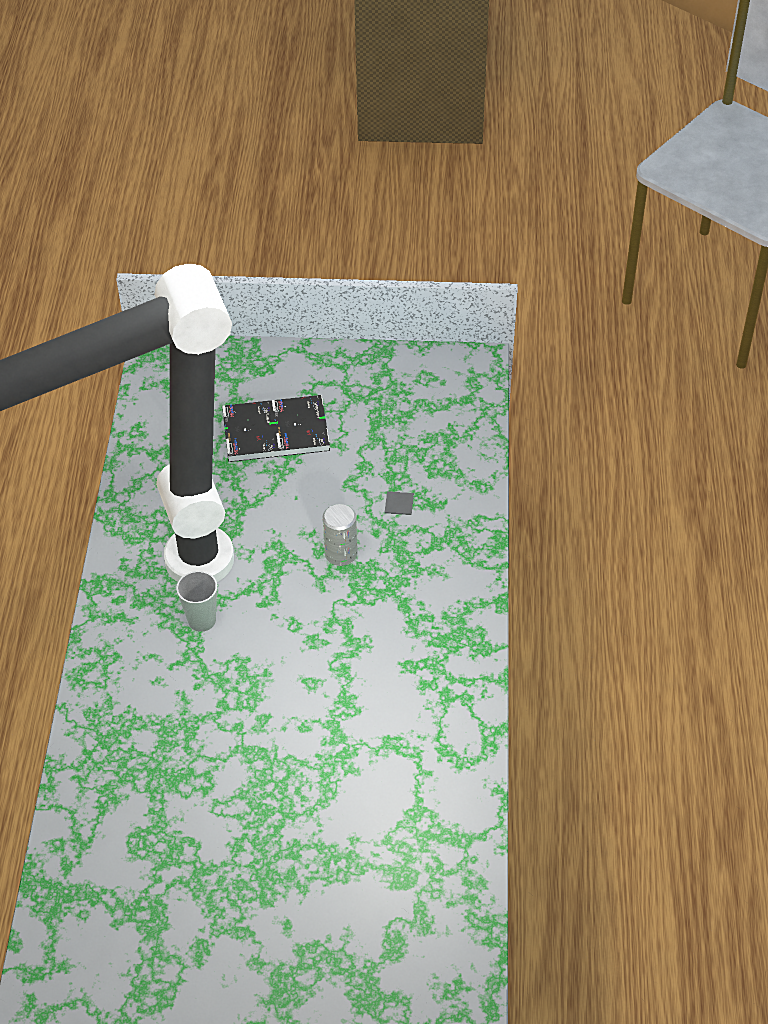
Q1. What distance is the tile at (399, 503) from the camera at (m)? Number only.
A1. 3.55

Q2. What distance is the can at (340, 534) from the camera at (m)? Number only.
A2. 3.37

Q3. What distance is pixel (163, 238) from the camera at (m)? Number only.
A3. 4.99

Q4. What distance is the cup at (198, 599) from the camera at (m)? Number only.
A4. 3.36

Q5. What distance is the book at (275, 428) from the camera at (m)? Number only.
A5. 3.66

